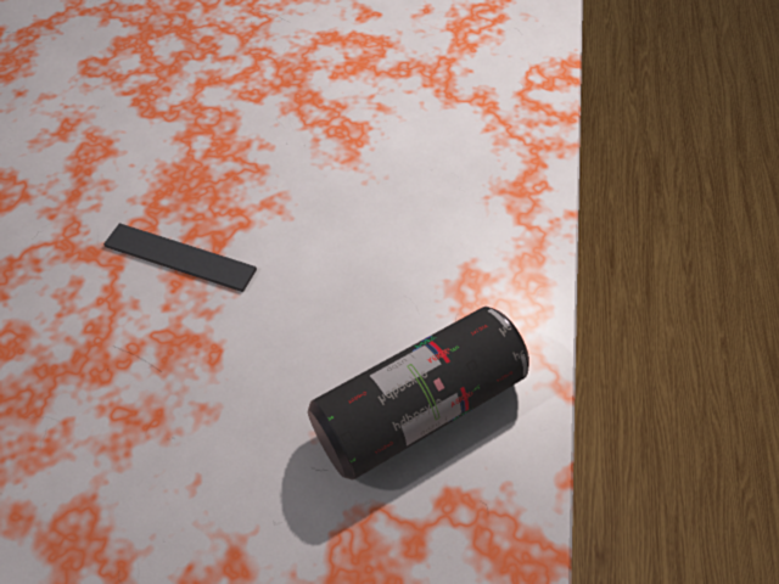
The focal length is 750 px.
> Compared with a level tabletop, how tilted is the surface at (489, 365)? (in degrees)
40
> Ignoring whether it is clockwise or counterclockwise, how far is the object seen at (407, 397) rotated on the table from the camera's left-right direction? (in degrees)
32
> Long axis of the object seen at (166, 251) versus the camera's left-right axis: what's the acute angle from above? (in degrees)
21
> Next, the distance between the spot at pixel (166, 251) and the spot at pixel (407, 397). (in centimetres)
23.2
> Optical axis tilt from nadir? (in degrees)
34
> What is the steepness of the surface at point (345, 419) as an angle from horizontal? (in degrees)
8
